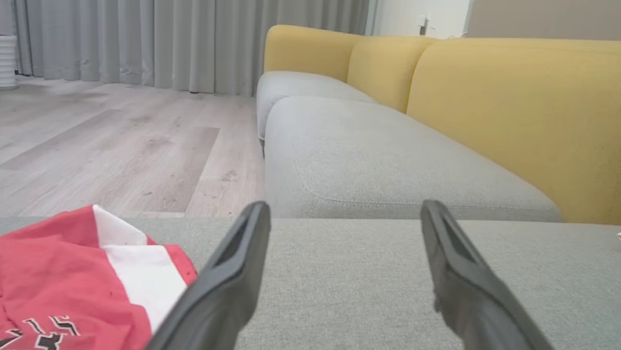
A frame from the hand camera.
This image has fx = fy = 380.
Estimate the distance from the camera to point (278, 149).
[1] 309 centimetres
[2] 103 centimetres
[3] 178 centimetres
[2]
More than 640 centimetres between the camera and point (240, 5)?
[1] No
[2] Yes
[1]
What is the depth value of point (407, 110)?
[1] 89 centimetres
[2] 177 centimetres
[3] 353 centimetres
[4] 44 centimetres
[2]
